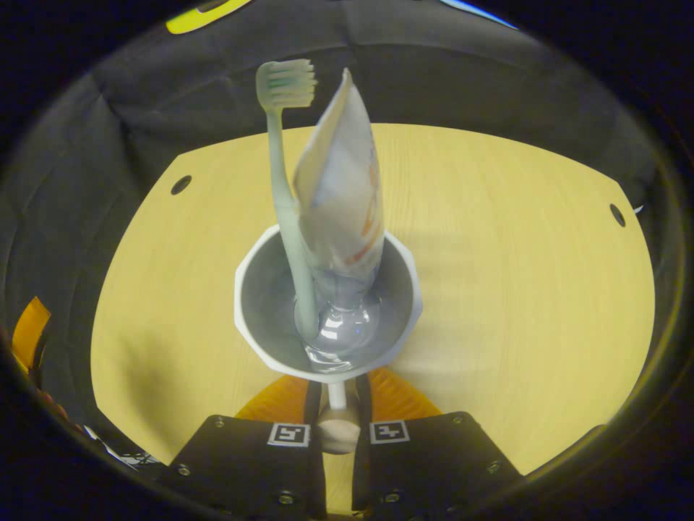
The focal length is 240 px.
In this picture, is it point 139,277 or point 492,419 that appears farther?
point 139,277

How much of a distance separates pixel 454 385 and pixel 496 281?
114 mm

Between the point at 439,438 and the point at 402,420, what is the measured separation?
0.058ft

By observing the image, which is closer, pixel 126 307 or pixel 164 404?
pixel 164 404

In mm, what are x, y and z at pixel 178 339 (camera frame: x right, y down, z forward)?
(-192, 98, 208)

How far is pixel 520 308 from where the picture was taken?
17.8 centimetres

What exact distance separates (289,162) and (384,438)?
35.7cm

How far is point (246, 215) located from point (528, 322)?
34.1 cm

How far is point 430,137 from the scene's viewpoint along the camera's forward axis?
0.314 m

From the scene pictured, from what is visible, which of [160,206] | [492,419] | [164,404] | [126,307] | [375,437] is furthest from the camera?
[160,206]

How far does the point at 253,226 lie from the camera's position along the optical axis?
0.266 metres

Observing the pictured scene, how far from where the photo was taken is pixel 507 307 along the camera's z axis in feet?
0.594

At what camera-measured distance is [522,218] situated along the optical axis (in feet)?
0.737

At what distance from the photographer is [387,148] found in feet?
1.006

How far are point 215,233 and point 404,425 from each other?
300mm

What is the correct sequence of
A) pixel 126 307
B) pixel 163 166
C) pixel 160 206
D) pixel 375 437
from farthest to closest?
pixel 163 166 → pixel 160 206 → pixel 126 307 → pixel 375 437

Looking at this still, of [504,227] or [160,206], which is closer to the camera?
[504,227]

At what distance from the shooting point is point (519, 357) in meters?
0.156

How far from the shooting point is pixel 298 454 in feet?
0.155

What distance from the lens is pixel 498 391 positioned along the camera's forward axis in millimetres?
145

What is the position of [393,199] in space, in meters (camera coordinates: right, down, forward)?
(0.052, -0.078, 0.255)

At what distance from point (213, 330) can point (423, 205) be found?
269mm

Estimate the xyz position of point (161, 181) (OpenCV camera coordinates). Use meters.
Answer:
(-0.403, -0.217, 0.384)
